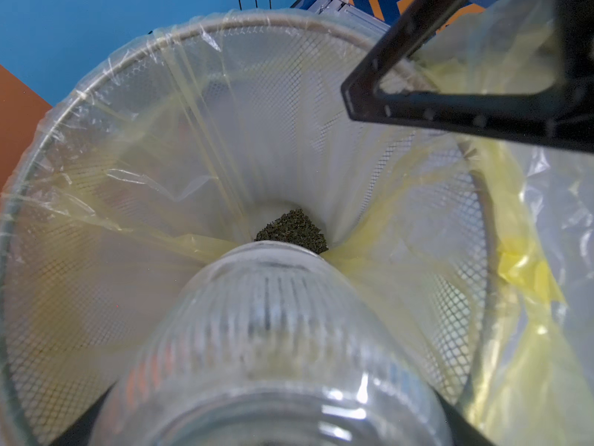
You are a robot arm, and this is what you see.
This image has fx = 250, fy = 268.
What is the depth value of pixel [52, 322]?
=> Around 13.0 centimetres.
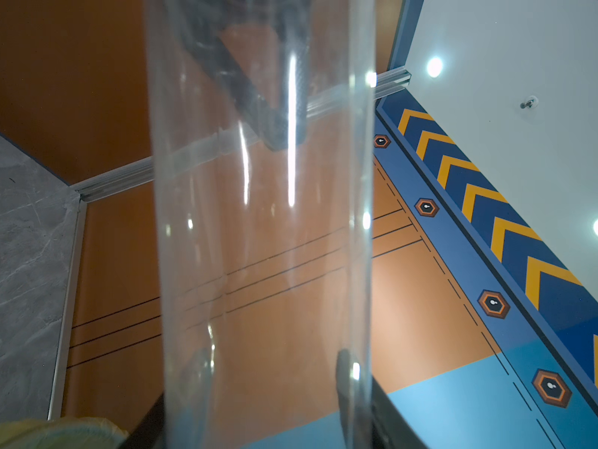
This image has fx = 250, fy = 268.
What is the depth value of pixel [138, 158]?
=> Around 63.6 centimetres.
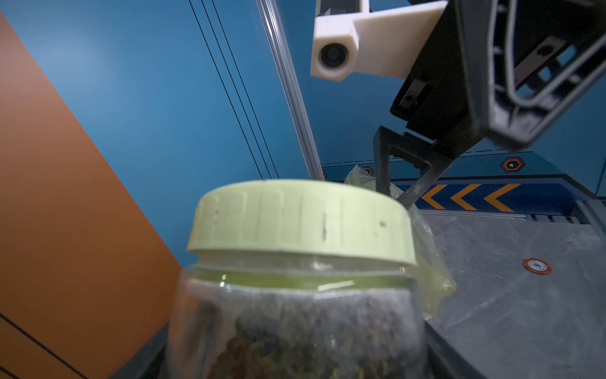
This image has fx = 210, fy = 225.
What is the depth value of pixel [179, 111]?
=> Around 48.1 centimetres.
